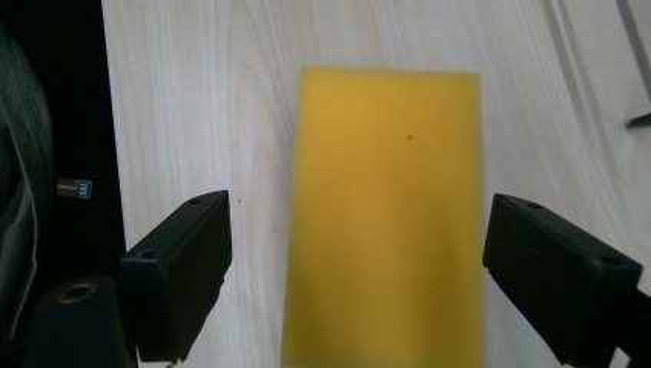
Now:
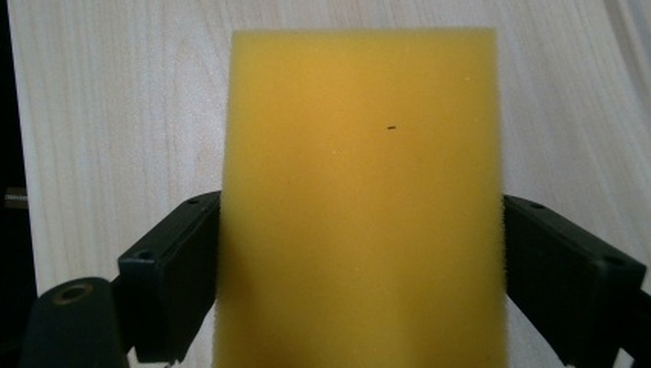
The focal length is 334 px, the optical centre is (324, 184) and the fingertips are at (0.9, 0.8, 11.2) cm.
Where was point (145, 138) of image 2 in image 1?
[213, 142]
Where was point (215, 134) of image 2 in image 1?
[269, 140]
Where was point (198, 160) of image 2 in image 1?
[255, 160]
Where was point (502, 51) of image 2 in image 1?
[484, 85]
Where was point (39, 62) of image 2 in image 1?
[129, 76]
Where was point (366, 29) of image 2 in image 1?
[393, 70]
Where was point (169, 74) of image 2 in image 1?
[233, 91]
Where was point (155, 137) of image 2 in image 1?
[222, 141]
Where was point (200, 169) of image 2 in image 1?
[256, 165]
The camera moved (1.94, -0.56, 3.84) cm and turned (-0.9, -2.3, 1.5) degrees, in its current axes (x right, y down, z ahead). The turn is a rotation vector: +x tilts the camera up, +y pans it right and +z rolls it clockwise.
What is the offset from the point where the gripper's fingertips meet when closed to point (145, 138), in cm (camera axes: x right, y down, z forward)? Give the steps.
Match in image 1: (213, 142)
Lens distortion: small
Corrected for the turn = (213, 142) rotated by (0.9, 2.3, -1.5) degrees = (226, 140)
Disparity in x = 226 - 145 = 81 px
Pixels from centre = 226 - 324 = -98 px
Depth = (focal length · move right - pixels from centre · move ahead) / disparity = (334 · 1.94 - (-98) · 3.84) / 81 = (647.96 - (-376.32)) / 81 = 1024.28 / 81 = 12.6 cm
Right of the camera = (x - centre x) · depth / focal length = (145 - 324) · 12.6 / 334 = -6.8 cm
Down from the camera = (y - centre y) · depth / focal length = (138 - 184) · 12.6 / 334 = -1.7 cm
From the fingertips = (right, down, depth) - fingertips = (-6.8, -1.7, 12.6) - (0.9, 0.8, 11.2) = (-7.7, -2.5, 1.4) cm
If I closed now, would that point be between the fingertips? no
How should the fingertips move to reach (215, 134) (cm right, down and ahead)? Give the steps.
Match in image 1: (269, 140)
Lens distortion: small
Corrected for the turn = (269, 140) rotated by (0.9, 2.3, -1.5) degrees = (281, 136)
Disparity in x = 281 - 215 = 66 px
Pixels from centre = 281 - 324 = -43 px
Depth = (focal length · move right - pixels from centre · move ahead) / disparity = (334 · 1.94 - (-43) · 3.84) / 66 = (647.96 - (-165.12)) / 66 = 813.08 / 66 = 12.3 cm
Right of the camera = (x - centre x) · depth / focal length = (215 - 324) · 12.3 / 334 = -4.0 cm
Down from the camera = (y - centre y) · depth / focal length = (134 - 184) · 12.3 / 334 = -1.8 cm
From the fingertips = (right, down, depth) - fingertips = (-4.0, -1.8, 12.3) - (0.9, 0.8, 11.2) = (-4.9, -2.6, 1.1) cm
If I closed now, would that point be between the fingertips? no
